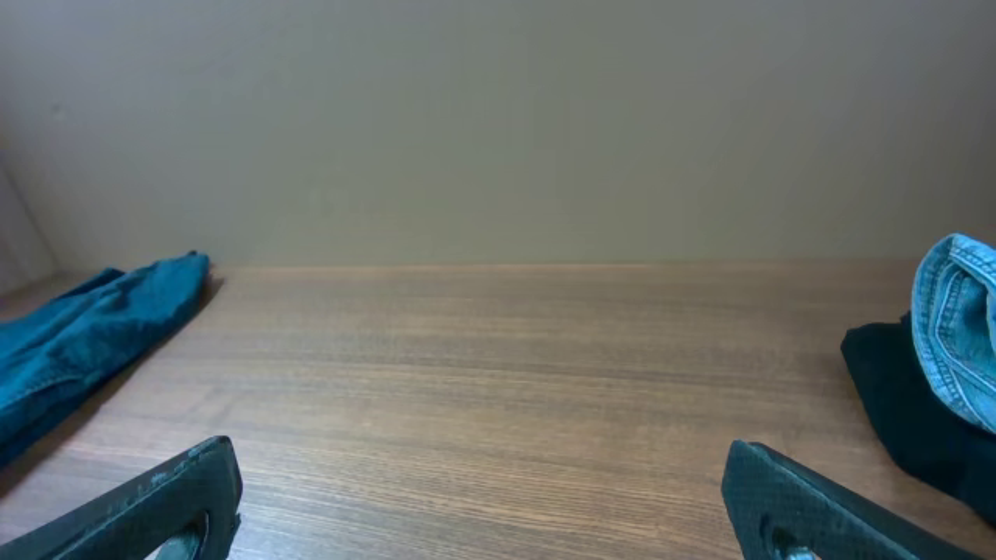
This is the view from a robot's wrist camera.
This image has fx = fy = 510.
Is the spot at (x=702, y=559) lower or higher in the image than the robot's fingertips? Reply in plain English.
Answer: In the image, the spot at (x=702, y=559) appears lower than the robot's fingertips.
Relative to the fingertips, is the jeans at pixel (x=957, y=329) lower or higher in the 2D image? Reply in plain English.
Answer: The jeans at pixel (x=957, y=329) is higher in the 2D image.
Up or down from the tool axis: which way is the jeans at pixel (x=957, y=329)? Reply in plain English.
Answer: In the gripper's frame, the vertical direction toward the jeans at pixel (x=957, y=329) is down.
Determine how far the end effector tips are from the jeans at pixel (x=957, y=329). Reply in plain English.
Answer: From the end effector fingertips to the jeans at pixel (x=957, y=329) it is 332 mm.
